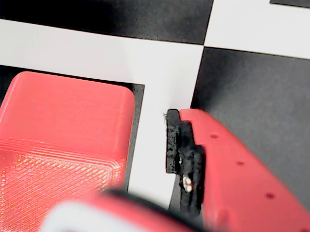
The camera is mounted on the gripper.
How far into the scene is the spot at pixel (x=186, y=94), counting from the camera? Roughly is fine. 79 millimetres
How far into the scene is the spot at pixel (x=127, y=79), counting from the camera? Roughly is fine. 77 millimetres
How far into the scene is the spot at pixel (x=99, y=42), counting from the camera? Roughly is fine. 73 millimetres
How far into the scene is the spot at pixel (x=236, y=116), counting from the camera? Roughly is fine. 80 millimetres
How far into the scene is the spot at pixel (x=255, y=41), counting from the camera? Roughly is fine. 73 millimetres
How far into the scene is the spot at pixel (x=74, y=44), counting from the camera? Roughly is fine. 73 millimetres
